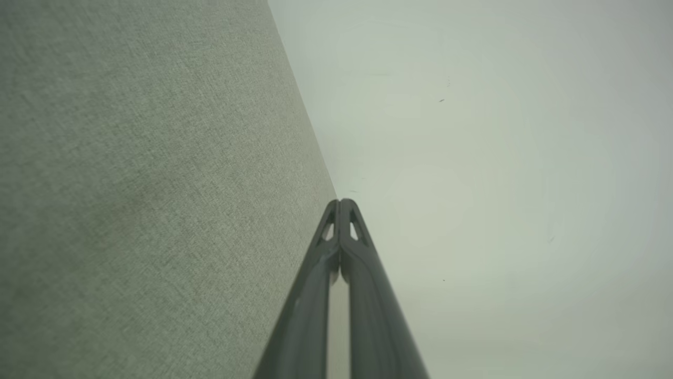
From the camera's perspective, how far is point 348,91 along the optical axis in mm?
474

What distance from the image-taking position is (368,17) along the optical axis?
41.8 cm
